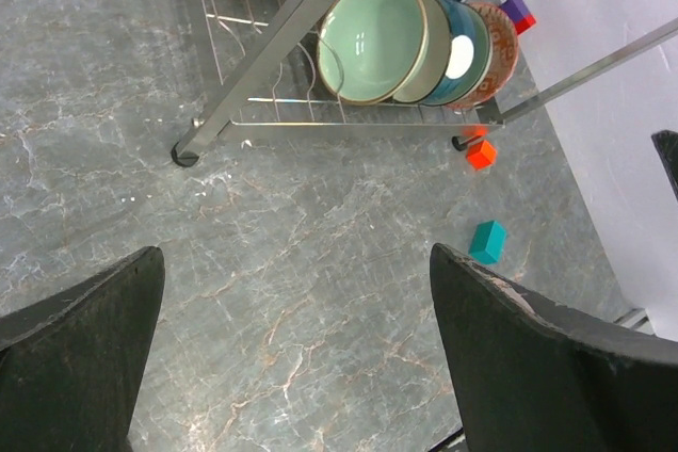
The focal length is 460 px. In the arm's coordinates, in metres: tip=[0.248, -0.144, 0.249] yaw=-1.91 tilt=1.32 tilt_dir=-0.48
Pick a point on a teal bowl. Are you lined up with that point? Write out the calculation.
Teal bowl: at (373, 35)
Spot straight below the gripper: (136, 332)
Gap right in the image ~ 0.172 m
Gap up in the image ~ 0.284 m
Image right, in the arm's axes = (cos(yaw), sin(yaw)) = (cos(-1.91), sin(-1.91)) = (-0.333, -0.943)
Image up, in the arm's axes = (-sin(yaw), cos(yaw)) = (0.943, -0.333)
Move = gap right * image right + gap up * image up = 0.172 * (-0.333, -0.943) + 0.284 * (0.943, -0.333) = (0.211, -0.257) m
Goal = tip + move = (0.248, -0.144) + (0.211, -0.257) = (0.459, -0.401) m
Distance to move = sqrt(0.211**2 + (-0.257)**2) = 0.333 m
Lined up (within 0.02 m)? 0.333 >= 0.02, so no
